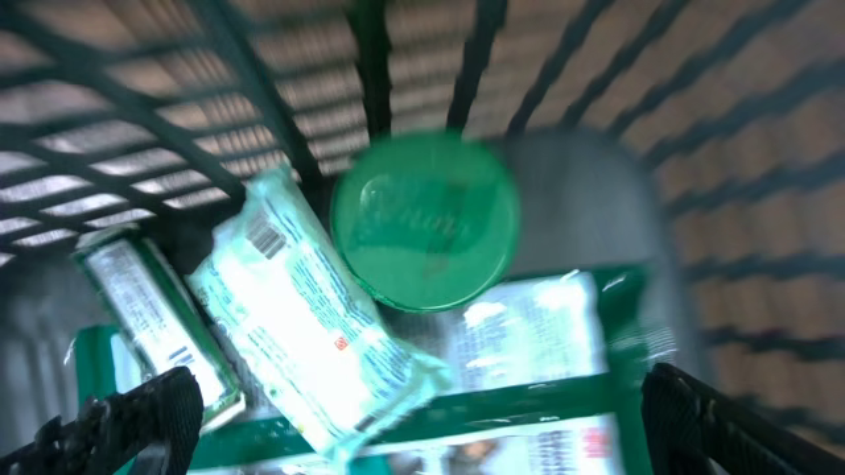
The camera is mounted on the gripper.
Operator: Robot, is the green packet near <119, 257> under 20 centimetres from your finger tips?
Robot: yes
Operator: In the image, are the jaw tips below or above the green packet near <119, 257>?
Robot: below
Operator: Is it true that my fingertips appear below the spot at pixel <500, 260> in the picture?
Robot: yes
